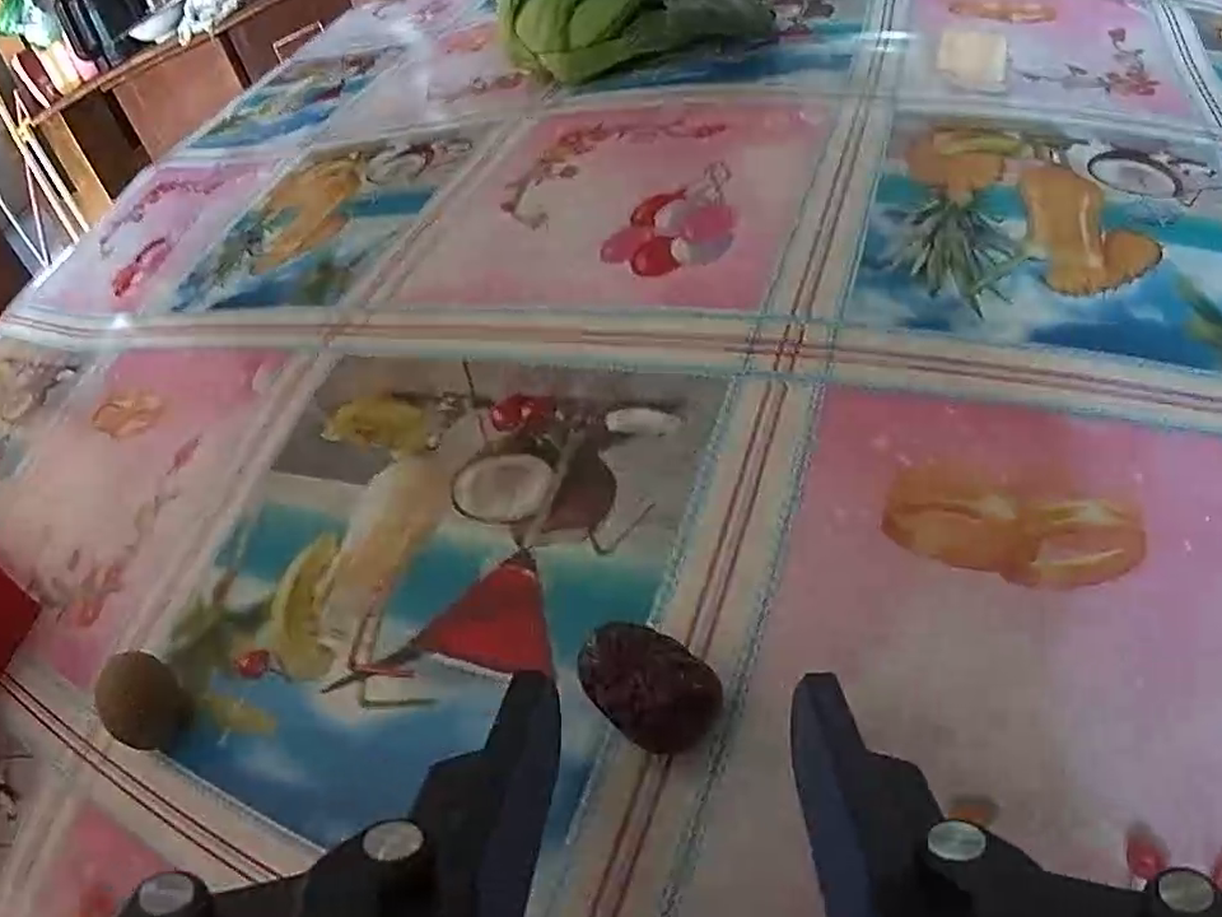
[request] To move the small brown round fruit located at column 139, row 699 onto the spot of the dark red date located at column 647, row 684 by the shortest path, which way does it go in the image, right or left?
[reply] Right
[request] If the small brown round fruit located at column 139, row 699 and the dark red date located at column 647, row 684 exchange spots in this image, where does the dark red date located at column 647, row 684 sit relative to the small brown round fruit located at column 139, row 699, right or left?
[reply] Left
